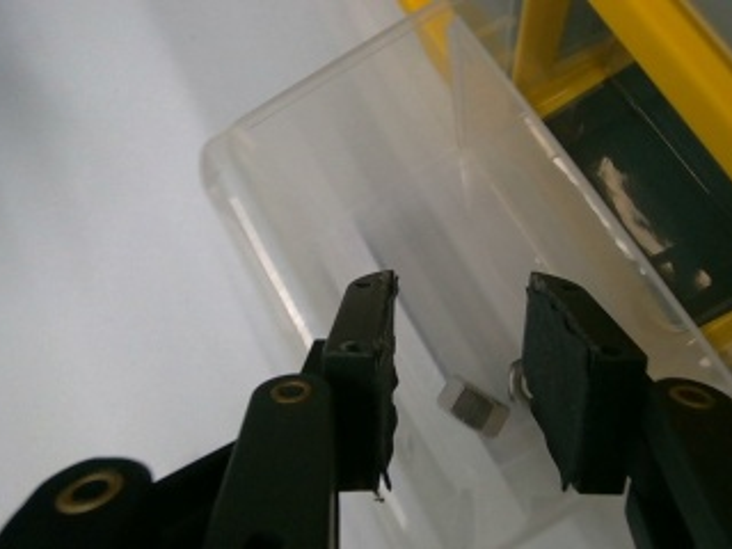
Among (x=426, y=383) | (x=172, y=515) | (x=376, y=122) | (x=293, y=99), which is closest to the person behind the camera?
(x=172, y=515)

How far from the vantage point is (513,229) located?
214mm

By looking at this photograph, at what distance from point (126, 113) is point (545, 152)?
231 millimetres

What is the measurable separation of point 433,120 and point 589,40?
3.03 inches

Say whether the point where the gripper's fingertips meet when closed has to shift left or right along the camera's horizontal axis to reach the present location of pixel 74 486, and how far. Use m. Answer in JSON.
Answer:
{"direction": "left", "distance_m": 0.052}

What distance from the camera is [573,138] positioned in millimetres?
200

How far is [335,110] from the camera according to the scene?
14.5 centimetres

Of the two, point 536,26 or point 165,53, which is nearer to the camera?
point 536,26

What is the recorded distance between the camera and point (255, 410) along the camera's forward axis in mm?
68

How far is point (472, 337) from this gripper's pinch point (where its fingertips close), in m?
0.102

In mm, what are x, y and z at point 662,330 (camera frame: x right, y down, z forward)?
(75, 14, 120)

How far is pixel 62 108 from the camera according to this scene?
10.96 inches

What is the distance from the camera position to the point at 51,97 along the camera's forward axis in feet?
0.925

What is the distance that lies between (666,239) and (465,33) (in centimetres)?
12.2

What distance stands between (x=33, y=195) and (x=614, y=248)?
27.9 centimetres

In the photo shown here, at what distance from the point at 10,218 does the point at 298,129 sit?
20.5cm

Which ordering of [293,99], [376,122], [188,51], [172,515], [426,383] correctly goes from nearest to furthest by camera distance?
1. [172,515]
2. [293,99]
3. [426,383]
4. [376,122]
5. [188,51]

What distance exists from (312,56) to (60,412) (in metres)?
0.207

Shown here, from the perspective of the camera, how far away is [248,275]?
0.770 feet

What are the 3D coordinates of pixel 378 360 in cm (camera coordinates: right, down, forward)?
(0.2, 1.3, 7.6)

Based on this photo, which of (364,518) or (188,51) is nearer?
(364,518)

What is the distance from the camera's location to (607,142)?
19.9 cm

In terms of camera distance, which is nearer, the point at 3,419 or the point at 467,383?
the point at 467,383

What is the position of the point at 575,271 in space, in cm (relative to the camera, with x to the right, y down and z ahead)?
(8.7, -0.1, 20.0)

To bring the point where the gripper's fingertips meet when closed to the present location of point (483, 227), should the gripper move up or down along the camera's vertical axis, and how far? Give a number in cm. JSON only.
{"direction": "up", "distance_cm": 2.7}

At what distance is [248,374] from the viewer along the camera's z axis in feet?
0.734

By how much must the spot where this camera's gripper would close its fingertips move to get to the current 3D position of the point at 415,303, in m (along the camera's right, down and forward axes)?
(0.003, 0.006, 0.105)
